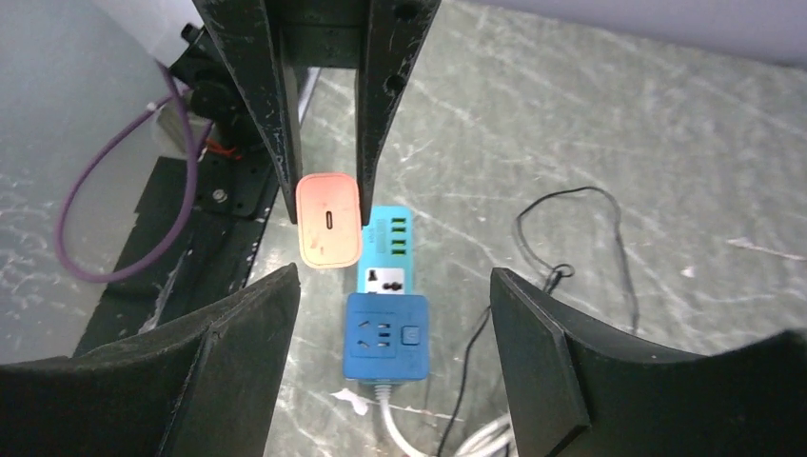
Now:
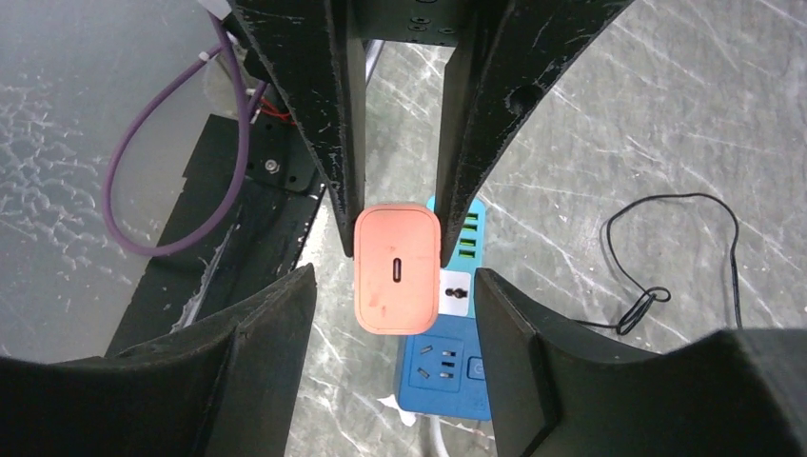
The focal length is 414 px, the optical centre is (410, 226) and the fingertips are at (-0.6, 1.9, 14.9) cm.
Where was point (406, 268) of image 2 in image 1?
[336, 218]
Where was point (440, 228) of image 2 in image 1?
[357, 186]
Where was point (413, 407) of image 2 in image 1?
[358, 375]
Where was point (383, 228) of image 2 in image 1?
[316, 190]
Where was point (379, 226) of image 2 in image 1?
[313, 189]
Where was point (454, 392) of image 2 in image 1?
[391, 358]
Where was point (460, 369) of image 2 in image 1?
[395, 338]
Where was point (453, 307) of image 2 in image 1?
[387, 293]
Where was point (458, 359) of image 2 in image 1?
[392, 329]
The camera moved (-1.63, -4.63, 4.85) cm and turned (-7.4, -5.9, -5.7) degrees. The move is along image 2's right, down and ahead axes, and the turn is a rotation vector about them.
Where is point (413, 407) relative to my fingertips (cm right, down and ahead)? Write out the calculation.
Same point in image 1: (358, 375)
Lens distortion: small
Corrected for the turn = (358, 375) rotated by (7.4, 5.9, 5.7) degrees = (391, 312)
Parallax in y = 312 − 407 = -95 px
Pixels from centre = 312 − 226 = 86 px
Depth = (focal length × move down − pixels from centre × move ahead) ÷ parallax = (414 × (-4.63) − 86 × 4.85) ÷ (-95) = (-1916.82 − 417.1) ÷ (-95) = -2333.92 ÷ (-95) = 24.6 cm
Right of the camera = (x − centre x) × depth ÷ focal length = (413 − 410) × 24.6 ÷ 414 = 0.2 cm
Down from the camera = (y − centre y) × depth ÷ focal length = (407 − 226) × 24.6 ÷ 414 = 10.8 cm
From the fingertips = (right, down, depth) − fingertips = (0.2, 10.8, 24.6) − (-0.6, 1.9, 14.9) = (0.8, 8.9, 9.7) cm
Would closing now pinch that exact spot? no
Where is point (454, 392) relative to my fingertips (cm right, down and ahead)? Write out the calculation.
Same point in image 1: (391, 358)
Lens distortion: small
Corrected for the turn = (391, 358) rotated by (7.4, 5.9, 5.7) degrees = (424, 301)
Parallax in y = 301 − 392 = -91 px
Pixels from centre = 301 − 226 = 75 px
Depth = (focal length × move down − pixels from centre × move ahead) ÷ parallax = (414 × (-4.63) − 75 × 4.85) ÷ (-91) = (-1916.82 − 363.75) ÷ (-91) = -2280.57 ÷ (-91) = 25.1 cm
Right of the camera = (x − centre x) × depth ÷ focal length = (454 − 410) × 25.1 ÷ 414 = 2.7 cm
Down from the camera = (y − centre y) × depth ÷ focal length = (392 − 226) × 25.1 ÷ 414 = 10.1 cm
From the fingertips = (right, down, depth) − fingertips = (2.7, 10.1, 25.1) − (-0.6, 1.9, 14.9) = (3.3, 8.2, 10.2) cm
Would closing now pinch that exact spot? no
